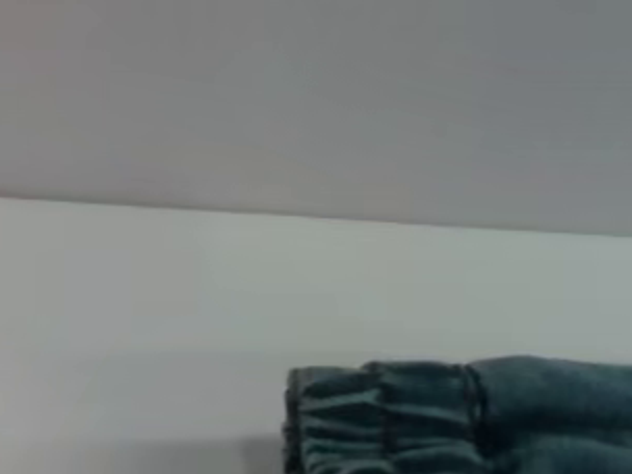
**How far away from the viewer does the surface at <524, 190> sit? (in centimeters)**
41.0 centimeters

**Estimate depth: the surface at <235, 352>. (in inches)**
13.1 inches

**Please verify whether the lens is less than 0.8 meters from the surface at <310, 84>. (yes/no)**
Yes

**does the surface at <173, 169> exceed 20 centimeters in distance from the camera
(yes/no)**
Yes

